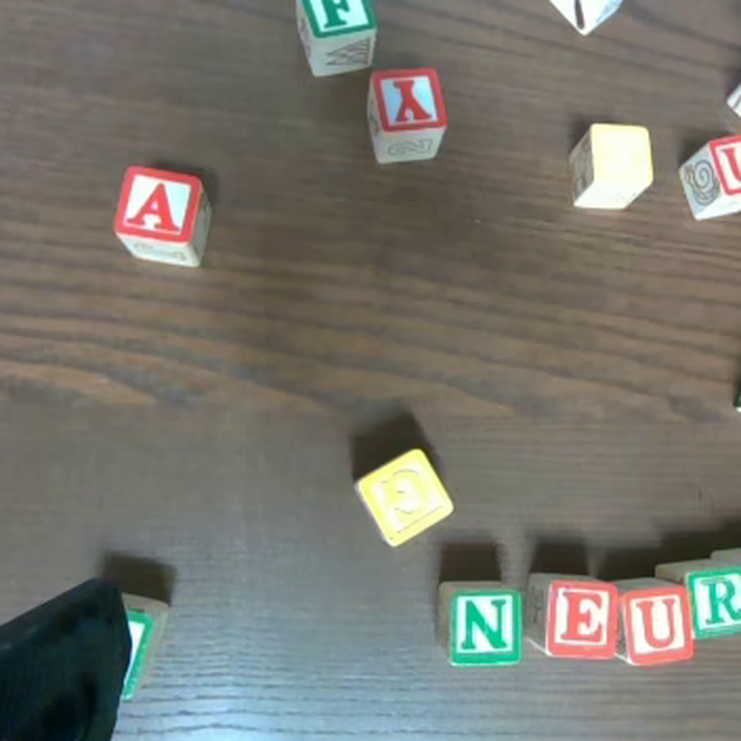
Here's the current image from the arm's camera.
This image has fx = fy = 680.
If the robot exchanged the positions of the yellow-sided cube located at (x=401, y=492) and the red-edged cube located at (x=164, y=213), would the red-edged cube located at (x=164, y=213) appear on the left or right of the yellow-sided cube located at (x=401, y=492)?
right

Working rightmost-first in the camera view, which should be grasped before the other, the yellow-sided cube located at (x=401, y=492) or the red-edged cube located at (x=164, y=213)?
the yellow-sided cube

